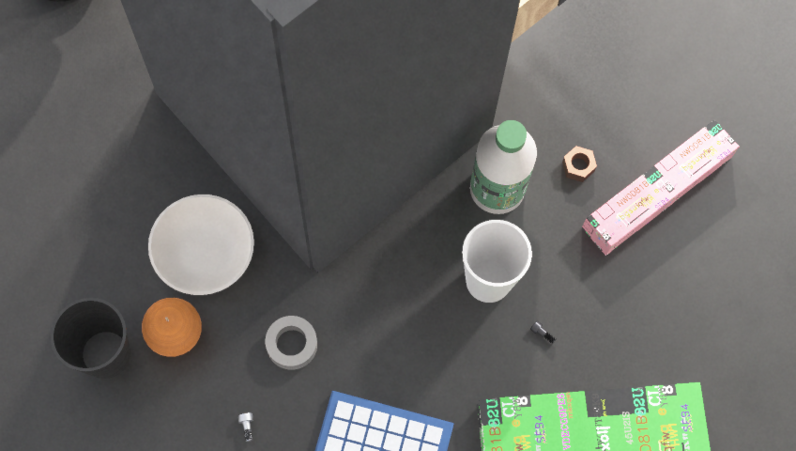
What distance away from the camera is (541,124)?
1497mm

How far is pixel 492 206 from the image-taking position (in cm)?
144.2

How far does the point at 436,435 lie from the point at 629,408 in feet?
0.655

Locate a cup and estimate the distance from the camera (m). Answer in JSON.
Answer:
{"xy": [495, 259], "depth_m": 1.438}

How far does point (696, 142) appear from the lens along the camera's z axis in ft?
4.777

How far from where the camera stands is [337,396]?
1385 millimetres

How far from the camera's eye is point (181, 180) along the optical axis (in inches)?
57.83

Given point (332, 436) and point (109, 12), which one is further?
point (109, 12)

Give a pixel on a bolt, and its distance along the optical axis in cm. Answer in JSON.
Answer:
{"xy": [246, 425], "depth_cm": 137.6}

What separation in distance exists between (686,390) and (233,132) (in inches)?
20.93

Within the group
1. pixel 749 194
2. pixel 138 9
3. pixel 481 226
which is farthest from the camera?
pixel 749 194

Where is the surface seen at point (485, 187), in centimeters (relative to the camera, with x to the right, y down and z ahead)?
(9.2, -4.0, 140.0)

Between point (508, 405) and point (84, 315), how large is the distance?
44.1 cm

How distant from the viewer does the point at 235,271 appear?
142.4cm

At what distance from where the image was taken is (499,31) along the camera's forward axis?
1.225 meters

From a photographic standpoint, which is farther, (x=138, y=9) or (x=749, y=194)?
(x=749, y=194)

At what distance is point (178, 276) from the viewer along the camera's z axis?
4.674ft

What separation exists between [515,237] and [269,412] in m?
0.312

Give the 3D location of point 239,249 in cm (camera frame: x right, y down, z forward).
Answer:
(-16.9, 2.6, 143.5)
